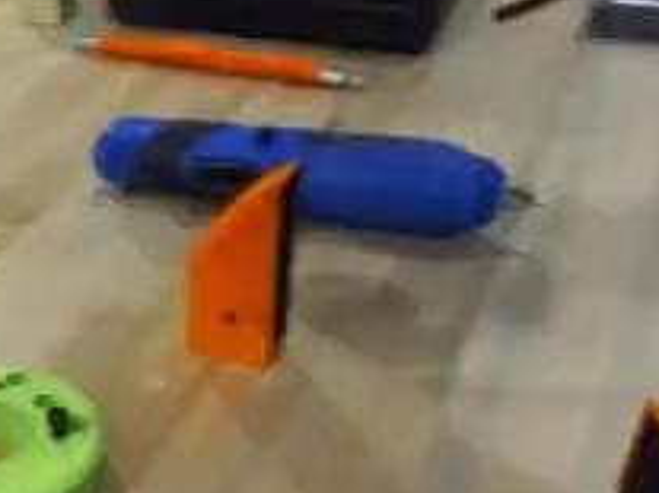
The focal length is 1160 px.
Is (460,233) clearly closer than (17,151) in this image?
Yes

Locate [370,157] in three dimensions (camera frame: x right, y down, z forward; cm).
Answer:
(1.8, -4.2, 58.0)

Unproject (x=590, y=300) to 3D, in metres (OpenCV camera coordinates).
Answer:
(0.115, 0.026, 0.561)

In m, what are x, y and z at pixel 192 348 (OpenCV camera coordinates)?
(-0.059, 0.043, 0.497)

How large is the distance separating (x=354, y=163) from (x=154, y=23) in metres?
0.309

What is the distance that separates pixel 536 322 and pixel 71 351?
0.674ft

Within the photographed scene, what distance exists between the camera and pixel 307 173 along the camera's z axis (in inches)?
22.90

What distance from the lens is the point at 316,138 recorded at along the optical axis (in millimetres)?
594

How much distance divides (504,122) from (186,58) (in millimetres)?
204

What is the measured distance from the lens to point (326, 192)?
22.90 inches

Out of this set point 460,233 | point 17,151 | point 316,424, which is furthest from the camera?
point 17,151

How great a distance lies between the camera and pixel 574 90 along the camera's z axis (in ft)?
2.535

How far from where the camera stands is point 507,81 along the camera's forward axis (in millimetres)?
779

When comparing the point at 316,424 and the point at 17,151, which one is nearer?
the point at 316,424

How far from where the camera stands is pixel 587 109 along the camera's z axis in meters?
0.749

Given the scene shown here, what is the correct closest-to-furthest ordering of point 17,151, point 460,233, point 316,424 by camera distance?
1. point 316,424
2. point 460,233
3. point 17,151

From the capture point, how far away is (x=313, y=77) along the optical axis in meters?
0.754

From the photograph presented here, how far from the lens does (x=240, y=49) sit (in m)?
0.807

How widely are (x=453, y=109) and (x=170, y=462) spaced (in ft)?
1.215

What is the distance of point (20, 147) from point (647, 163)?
34.8cm

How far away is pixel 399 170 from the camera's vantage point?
574mm

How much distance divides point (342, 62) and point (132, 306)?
0.324 metres
